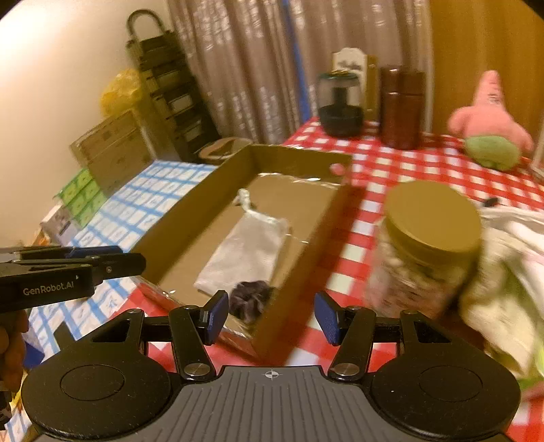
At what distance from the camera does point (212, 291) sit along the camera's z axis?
1.030ft

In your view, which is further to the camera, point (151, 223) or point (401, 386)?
point (151, 223)

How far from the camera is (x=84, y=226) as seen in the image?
113.7 centimetres

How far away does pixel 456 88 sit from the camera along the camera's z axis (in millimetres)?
451

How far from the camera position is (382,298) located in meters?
0.227

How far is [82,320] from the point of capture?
0.661 meters

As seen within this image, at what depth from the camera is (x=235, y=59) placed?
61.22 inches

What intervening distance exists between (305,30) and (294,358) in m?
1.708

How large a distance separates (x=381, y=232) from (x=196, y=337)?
7.16 inches

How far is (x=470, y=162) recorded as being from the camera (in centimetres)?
44.1

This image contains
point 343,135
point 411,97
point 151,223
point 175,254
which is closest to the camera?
point 175,254

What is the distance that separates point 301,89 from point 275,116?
33.4cm

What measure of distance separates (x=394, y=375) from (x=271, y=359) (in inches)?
8.57

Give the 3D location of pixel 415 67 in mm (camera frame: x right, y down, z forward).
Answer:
(816, -948, 1037)

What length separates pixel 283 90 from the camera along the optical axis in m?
1.585

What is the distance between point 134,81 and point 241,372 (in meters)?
2.044

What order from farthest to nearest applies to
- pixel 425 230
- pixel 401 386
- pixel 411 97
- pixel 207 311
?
pixel 411 97, pixel 425 230, pixel 207 311, pixel 401 386

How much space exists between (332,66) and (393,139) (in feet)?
3.334

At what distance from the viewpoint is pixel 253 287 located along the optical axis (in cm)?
28.1

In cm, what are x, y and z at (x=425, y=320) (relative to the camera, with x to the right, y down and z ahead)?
(6.1, 3.4, 8.3)

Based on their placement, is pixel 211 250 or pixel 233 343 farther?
pixel 211 250

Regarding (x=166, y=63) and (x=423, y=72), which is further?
(x=166, y=63)

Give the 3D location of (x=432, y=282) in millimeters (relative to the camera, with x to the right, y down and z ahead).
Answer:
(130, 38, 174)
